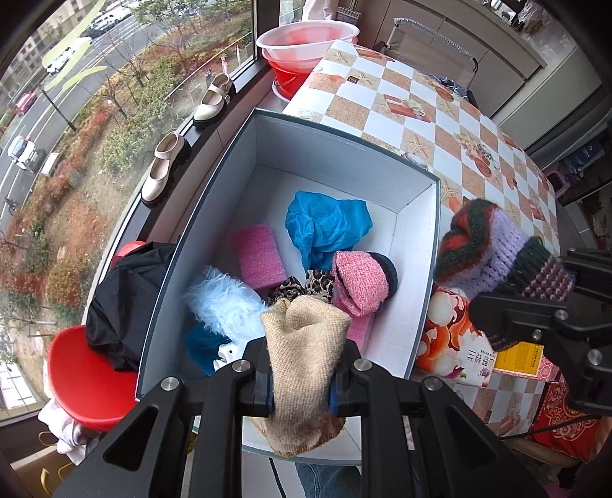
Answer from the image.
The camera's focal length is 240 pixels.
Range to the beige woven cloth at (304, 356), in centimeters?
Answer: Its depth is about 7.9 cm.
Tell me whether the black garment at (126, 303) is closer to the camera than the open grey box at (245, 130). Return a boolean.
Answer: False
How much distance lies between the black garment at (126, 303) and the beige woven cloth at (304, 356), point to point, in centimeters?
Answer: 46.1 cm or so.
The checkered cloth at (402, 100) is how far from the camera, in centimeters?
Answer: 35.1 cm or so.
Out of the pink sponge at (258, 253) and the spot at pixel (251, 402), which one is the farther away?
Answer: The pink sponge at (258, 253) is further away.
Camera distance of the blue cloth at (325, 224), in centimeters?
Answer: I'd estimate 22.6 cm.
In this picture, how far from the camera is the flowered packet at (451, 337), in centimeters?
Answer: Around 20.3 cm.
which one is more distant the spot at pixel (438, 437) or the spot at pixel (372, 129)
Answer: That's the spot at pixel (372, 129).
